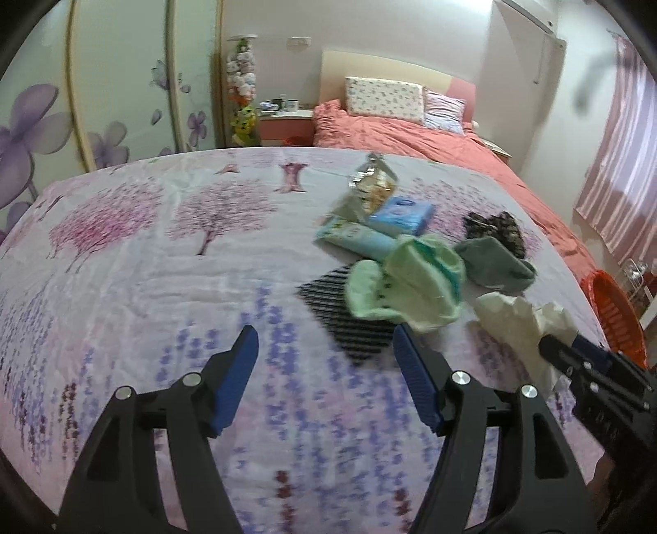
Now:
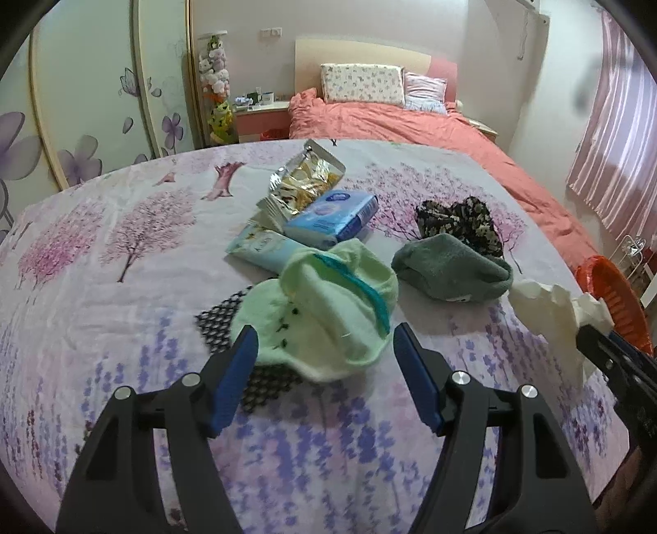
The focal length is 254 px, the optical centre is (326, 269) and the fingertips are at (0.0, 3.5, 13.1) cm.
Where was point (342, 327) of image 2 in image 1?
[438, 291]
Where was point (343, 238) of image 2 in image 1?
[417, 234]
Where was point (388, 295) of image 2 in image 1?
[459, 274]
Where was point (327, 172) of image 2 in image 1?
[387, 182]
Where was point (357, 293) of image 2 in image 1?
[442, 269]
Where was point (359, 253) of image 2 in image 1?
[440, 243]
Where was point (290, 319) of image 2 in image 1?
[384, 291]
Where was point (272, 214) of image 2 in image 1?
[355, 210]
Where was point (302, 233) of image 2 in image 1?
[385, 227]
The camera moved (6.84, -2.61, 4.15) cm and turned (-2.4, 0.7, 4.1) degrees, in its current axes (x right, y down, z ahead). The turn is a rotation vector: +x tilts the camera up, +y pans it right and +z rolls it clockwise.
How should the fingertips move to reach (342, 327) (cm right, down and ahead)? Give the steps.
Same point in image 1: (438, 291)
Lens distortion: too large to triangulate
Depth ≈ 12.3 cm
Right of the camera = (x - centre x) * depth / focal length = (342 - 326) * 12.3 / 254 = 0.8 cm
Down from the camera = (y - centre y) * depth / focal length = (327 - 269) * 12.3 / 254 = 2.8 cm
Offset = (right, down, depth) - fingertips = (0.8, 2.8, 12.3) - (0.0, 3.5, 13.1) = (0.8, -0.7, -0.8) cm
Is that point where the fingertips would close? yes
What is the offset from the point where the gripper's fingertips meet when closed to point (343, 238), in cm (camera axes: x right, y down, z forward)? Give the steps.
Same point in image 1: (417, 234)
Lens distortion: too large to triangulate
Depth ≈ 18.7 cm
Right of the camera = (x - centre x) * depth / focal length = (343 - 326) * 18.7 / 254 = 1.3 cm
Down from the camera = (y - centre y) * depth / focal length = (238 - 269) * 18.7 / 254 = -2.3 cm
Offset = (right, down, depth) - fingertips = (1.3, -2.3, 18.7) - (0.0, 3.5, 13.1) = (1.3, -5.8, 5.6) cm
Is that point where the fingertips would close? no
